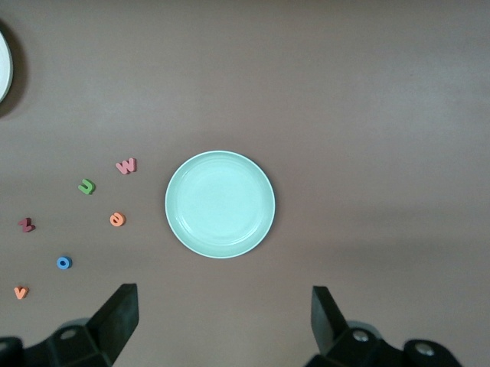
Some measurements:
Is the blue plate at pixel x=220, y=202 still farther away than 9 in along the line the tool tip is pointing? yes
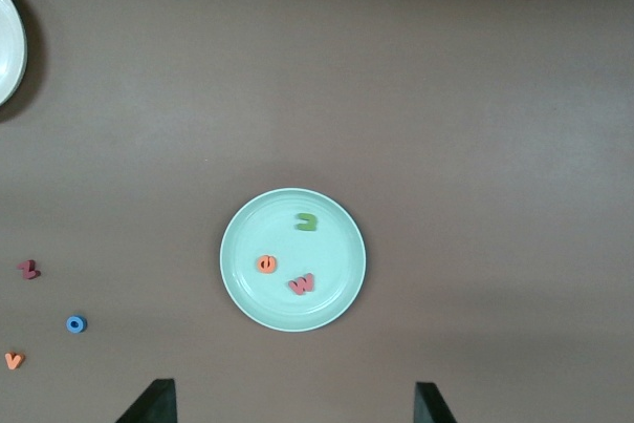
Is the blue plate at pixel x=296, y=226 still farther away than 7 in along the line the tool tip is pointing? yes
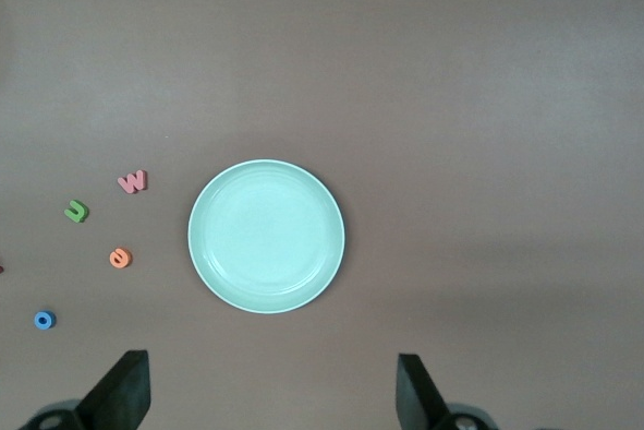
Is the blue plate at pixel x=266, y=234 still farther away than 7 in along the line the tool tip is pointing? yes
